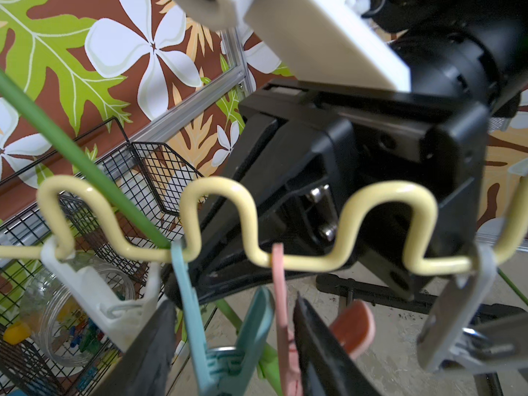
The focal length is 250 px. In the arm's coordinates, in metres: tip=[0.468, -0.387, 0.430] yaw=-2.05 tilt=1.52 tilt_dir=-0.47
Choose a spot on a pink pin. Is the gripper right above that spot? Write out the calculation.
Pink pin: at (279, 300)
Where the gripper would land: (242, 323)
Error right in the picture: about 0.018 m
Error up in the picture: about -0.005 m (as if seen from straight overhead; perspective puts the point's pixel above the landing spot)
Picture right, in the arm's axes = (cos(yaw), sin(yaw)) = (cos(-2.05), sin(-2.05)) = (-0.461, -0.887)
Picture up, in the arm's axes = (-sin(yaw), cos(yaw)) = (0.887, -0.461)
Move = error right * picture right + error up * picture up = 0.018 * (-0.461, -0.887) + (-0.005) * (0.887, -0.461) = (-0.013, -0.014) m
Target = tip + move = (0.468, -0.387) + (-0.013, -0.014) = (0.455, -0.401) m
Length of the move = sqrt((-0.013)^2 + (-0.014)^2) = 0.019 m
Lined up (within 0.02 m)? 0.019 < 0.02, so yes
